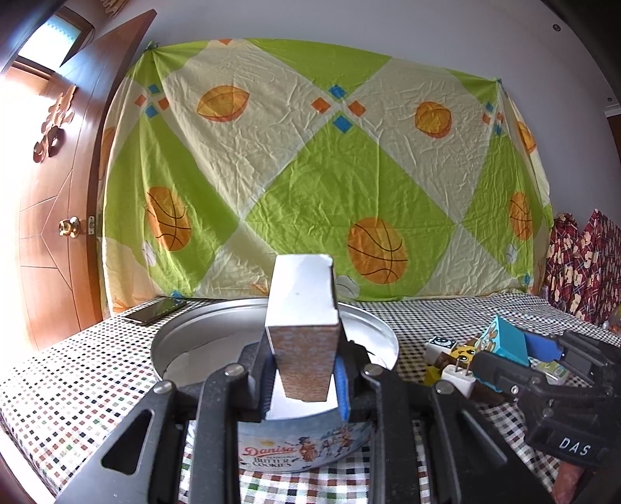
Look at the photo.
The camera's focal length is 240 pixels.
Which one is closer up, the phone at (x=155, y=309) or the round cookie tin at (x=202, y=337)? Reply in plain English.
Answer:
The round cookie tin is nearer.
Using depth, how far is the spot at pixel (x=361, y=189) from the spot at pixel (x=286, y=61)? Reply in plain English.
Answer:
Close to 0.418 metres.
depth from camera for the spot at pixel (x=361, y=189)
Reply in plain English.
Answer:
Roughly 0.517 metres.
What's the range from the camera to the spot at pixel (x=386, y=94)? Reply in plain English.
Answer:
Around 0.484 metres.
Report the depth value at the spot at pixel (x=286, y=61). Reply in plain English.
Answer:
Somewhere near 0.463 metres.
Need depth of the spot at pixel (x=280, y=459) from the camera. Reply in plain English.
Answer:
Maybe 0.123 metres.
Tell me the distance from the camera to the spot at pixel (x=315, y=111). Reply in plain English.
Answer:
Maybe 0.488 metres.
